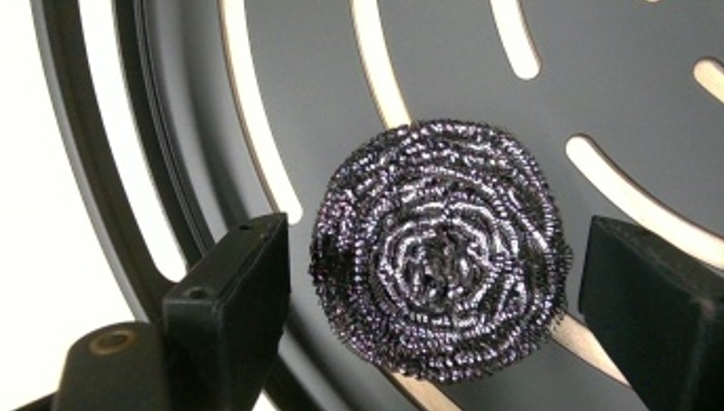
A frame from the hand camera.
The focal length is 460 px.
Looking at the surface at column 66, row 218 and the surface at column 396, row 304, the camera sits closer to the surface at column 396, row 304.
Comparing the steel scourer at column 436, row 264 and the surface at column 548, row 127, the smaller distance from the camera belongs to the steel scourer at column 436, row 264.
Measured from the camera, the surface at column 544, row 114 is 5.1 inches away.
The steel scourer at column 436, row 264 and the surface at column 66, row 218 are 5.0 inches apart.
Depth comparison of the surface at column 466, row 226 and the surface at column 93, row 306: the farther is the surface at column 93, row 306.
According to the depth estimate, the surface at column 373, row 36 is 5.4 inches from the camera.
